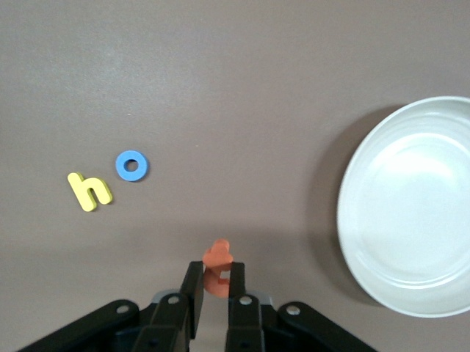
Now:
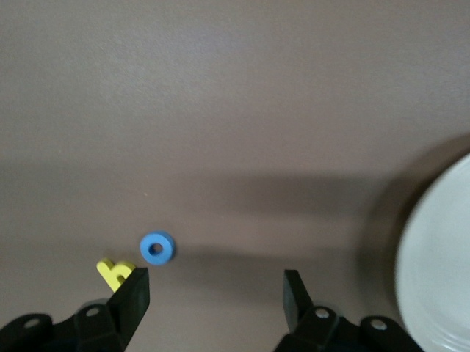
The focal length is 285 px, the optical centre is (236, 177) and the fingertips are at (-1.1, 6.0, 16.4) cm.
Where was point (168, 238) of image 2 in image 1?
[144, 157]
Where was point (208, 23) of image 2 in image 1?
out of view
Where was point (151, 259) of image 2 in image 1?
[125, 174]
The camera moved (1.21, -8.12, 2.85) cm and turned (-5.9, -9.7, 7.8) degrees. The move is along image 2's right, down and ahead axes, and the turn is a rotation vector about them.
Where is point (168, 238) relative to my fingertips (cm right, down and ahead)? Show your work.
In image 1: (144, 157)
Lens distortion: small
With the camera's turn undone = (144, 157) rotated by (5.9, 9.7, -7.8) degrees = (190, 138)
Parallax in y = 138 - 238 = -100 px
Pixels from centre = 138 - 177 = -39 px
Depth = (focal length * move down - pixels from centre * move ahead) / parallax = (285 * (-8.12) - (-39) * 2.85) / (-100) = (-2314.2 - (-111.15)) / (-100) = -2203.05 / (-100) = 22.0 cm
Right of the camera = (x - centre x) * depth / focal length = (168 - 236) * 22.0 / 285 = -5.2 cm
Down from the camera = (y - centre y) * depth / focal length = (238 - 177) * 22.0 / 285 = 4.7 cm
Offset = (right, down, depth) - fingertips = (-5.2, 4.7, 22.0) - (-1.1, 6.0, 16.4) = (-4.1, -1.3, 5.6) cm
Between the fingers? no
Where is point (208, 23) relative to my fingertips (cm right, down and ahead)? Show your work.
In image 1: out of view, so can't triangulate
Depth by eye ~ 19.6 cm
Right of the camera = (x - centre x) * depth / focal length = (208 - 236) * 19.6 / 285 = -1.9 cm
Down from the camera = (y - centre y) * depth / focal length = (23 - 177) * 19.6 / 285 = -10.6 cm
Offset = (right, down, depth) - fingertips = (-1.9, -10.6, 19.6) - (-1.1, 6.0, 16.4) = (-0.8, -16.6, 3.2) cm
Between the fingers? no
